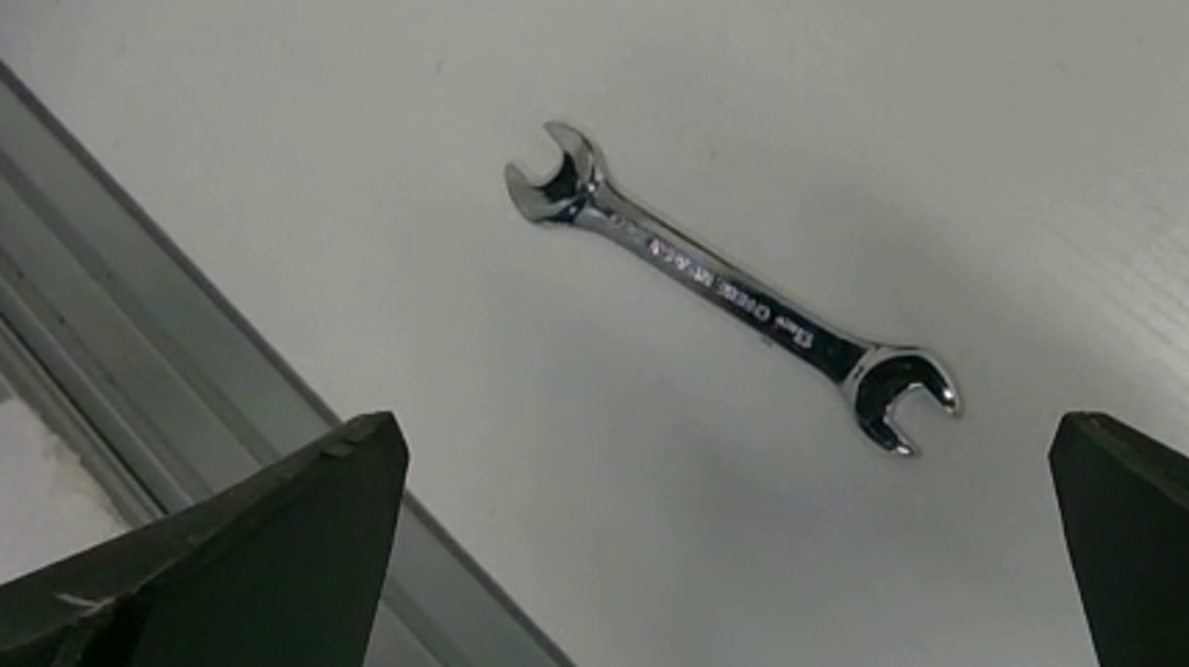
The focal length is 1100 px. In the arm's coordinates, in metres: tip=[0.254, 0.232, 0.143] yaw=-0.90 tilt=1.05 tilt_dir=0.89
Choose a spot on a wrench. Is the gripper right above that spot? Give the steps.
Wrench: at (876, 373)
Where the gripper would land: (930, 444)
Offset right in the picture ≈ -0.014 m
Offset up in the picture ≈ 0.020 m
Picture right, in the arm's axes = (cos(yaw), sin(yaw)) = (cos(-0.90), sin(-0.90)) = (0.622, -0.783)
Picture up, in the arm's axes = (-sin(yaw), cos(yaw)) = (0.783, 0.622)
Move = offset right · picture right + offset up · picture up = -0.014 · (0.622, -0.783) + 0.020 · (0.783, 0.622) = (0.007, 0.023) m
New position = tip + move = (0.254, 0.232) + (0.007, 0.023) = (0.261, 0.255) m
Distance to move = √(0.007² + 0.023²) = 0.024 m
Lined up (within 0.02 m)? 0.024 ≥ 0.02, so no
